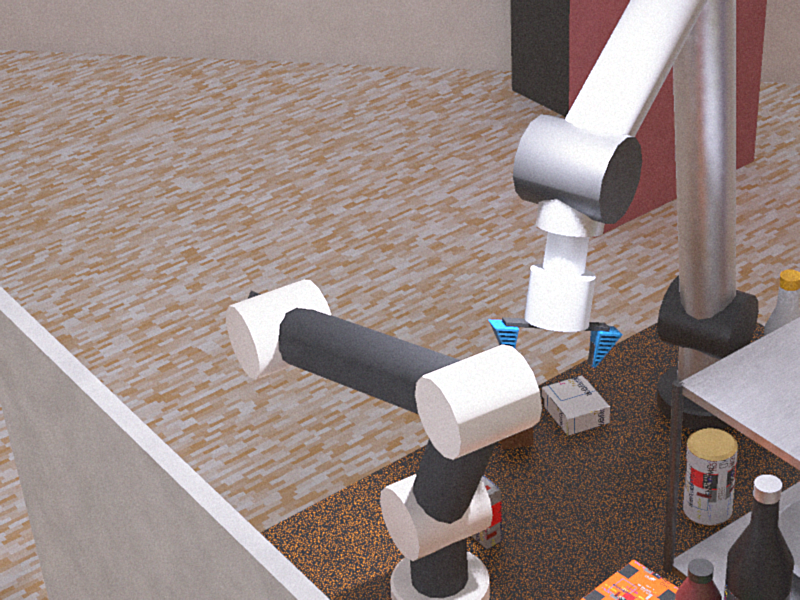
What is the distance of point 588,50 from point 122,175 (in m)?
1.462

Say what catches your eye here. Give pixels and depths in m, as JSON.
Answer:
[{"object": "can", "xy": [710, 476], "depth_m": 2.098}]

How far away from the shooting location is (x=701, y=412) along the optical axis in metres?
2.301

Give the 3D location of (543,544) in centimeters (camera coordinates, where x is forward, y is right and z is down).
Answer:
(213.8, 19.4, 33.0)

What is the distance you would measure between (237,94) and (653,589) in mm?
3266

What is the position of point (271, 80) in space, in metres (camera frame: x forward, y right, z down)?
(5.029, -0.408, -0.698)

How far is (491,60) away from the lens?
498.5cm

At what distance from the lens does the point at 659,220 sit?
13.780 ft

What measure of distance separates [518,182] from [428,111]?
3023mm

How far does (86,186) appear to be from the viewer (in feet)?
14.834

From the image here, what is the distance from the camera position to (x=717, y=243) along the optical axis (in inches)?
84.44

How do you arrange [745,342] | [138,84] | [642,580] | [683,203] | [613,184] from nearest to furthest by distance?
[613,184] < [642,580] < [683,203] < [745,342] < [138,84]

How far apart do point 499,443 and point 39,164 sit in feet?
8.821

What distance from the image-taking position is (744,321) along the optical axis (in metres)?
2.249

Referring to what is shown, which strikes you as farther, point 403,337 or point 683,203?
point 403,337

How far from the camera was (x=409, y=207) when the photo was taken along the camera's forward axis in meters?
4.326

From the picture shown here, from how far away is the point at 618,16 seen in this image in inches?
150.91

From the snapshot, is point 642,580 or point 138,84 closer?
point 642,580
